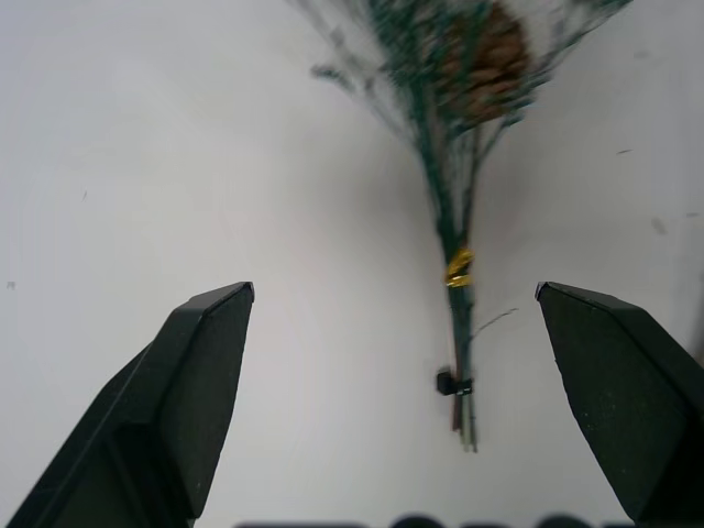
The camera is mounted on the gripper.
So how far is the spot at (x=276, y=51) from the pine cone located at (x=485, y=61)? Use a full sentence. As the crow flies, the spot at (x=276, y=51) to the pine cone located at (x=485, y=61) is 8.7 centimeters.
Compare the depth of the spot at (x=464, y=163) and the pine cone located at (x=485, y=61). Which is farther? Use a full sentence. Of the spot at (x=464, y=163) and the pine cone located at (x=485, y=61), the one with the larger depth is the spot at (x=464, y=163).
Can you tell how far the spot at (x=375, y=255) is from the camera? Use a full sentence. The picture puts the spot at (x=375, y=255) at a depth of 18.7 centimeters.
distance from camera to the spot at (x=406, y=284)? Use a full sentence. By my estimate, the spot at (x=406, y=284) is 18.8 centimeters from the camera.
